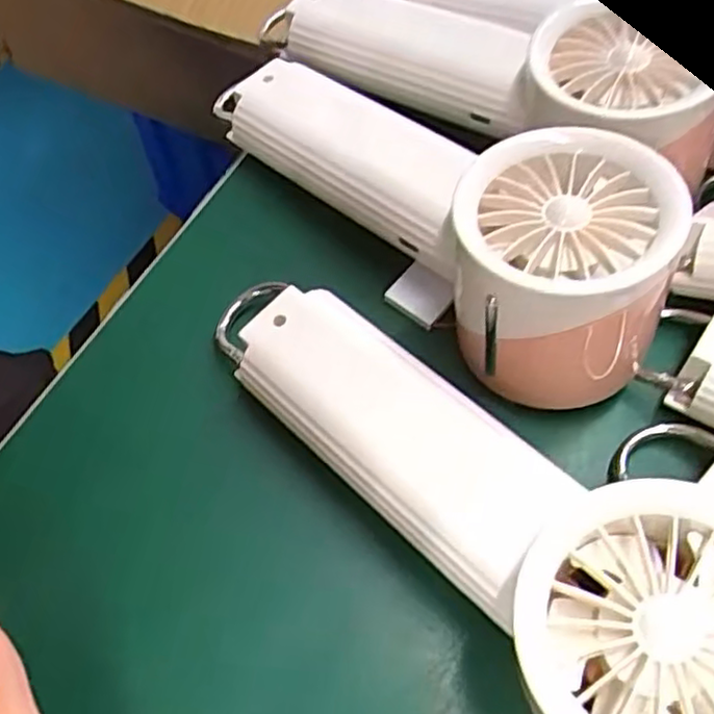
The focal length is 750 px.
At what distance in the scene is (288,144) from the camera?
264 mm

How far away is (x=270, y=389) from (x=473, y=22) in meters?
0.176

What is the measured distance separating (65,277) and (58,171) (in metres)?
0.197

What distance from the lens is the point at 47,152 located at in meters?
1.214

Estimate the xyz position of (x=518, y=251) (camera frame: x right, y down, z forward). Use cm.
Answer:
(4.5, -2.9, 20.7)

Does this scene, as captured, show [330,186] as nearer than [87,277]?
Yes

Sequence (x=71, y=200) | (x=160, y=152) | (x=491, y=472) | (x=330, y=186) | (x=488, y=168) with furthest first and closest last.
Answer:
(x=71, y=200) > (x=160, y=152) > (x=330, y=186) > (x=488, y=168) > (x=491, y=472)

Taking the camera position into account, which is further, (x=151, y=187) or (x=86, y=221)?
(x=86, y=221)

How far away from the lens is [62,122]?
3.785 ft

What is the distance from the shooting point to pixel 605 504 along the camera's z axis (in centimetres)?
17.0

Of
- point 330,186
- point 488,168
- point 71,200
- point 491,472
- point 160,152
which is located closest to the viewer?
point 491,472

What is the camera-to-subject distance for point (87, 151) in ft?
3.807

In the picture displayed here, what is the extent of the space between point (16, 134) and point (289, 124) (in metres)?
1.155

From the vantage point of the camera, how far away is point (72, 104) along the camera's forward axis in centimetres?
111.6

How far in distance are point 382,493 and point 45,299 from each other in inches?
51.72

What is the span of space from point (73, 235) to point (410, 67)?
1.136m

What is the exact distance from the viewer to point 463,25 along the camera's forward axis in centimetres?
29.9

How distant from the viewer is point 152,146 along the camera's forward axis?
103.4 cm

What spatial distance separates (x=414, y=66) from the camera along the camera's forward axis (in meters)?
0.278

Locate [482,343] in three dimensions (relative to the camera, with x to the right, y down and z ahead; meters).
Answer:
(0.038, -0.004, 0.226)

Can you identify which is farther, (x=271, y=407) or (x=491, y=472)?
(x=271, y=407)

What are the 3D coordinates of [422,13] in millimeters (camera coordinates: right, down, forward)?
(26, -139, 301)

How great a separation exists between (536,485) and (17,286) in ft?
4.528
